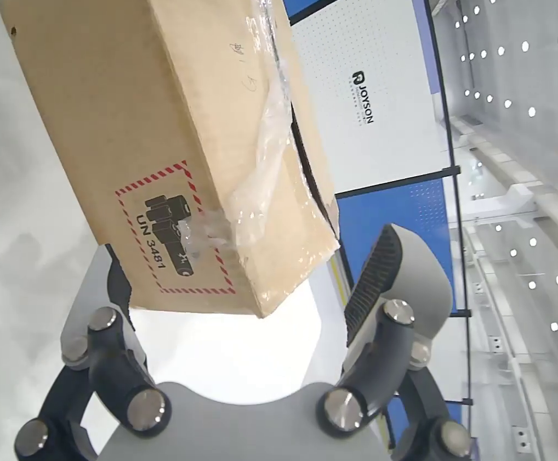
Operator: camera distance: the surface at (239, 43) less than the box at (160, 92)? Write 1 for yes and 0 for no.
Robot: 0
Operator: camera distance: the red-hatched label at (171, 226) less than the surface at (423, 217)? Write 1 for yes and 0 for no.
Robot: 1
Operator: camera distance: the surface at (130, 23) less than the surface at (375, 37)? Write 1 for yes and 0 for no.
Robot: 1
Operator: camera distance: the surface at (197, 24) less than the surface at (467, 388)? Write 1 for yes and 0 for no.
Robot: 1
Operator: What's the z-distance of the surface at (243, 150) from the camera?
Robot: Estimated at 18.6 cm.
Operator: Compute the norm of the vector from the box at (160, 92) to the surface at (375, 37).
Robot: It's about 234.4 cm.
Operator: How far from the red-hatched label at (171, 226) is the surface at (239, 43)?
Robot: Around 14.8 cm.
